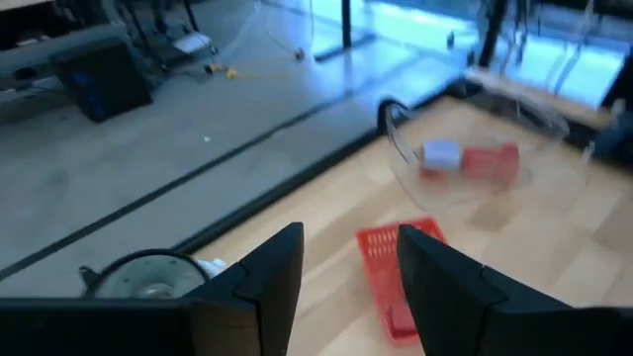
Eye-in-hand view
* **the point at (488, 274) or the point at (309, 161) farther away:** the point at (309, 161)
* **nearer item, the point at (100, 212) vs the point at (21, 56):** the point at (100, 212)
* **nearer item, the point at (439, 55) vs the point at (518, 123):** the point at (518, 123)
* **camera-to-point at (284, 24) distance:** 385 cm
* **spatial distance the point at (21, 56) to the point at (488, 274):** 318 cm
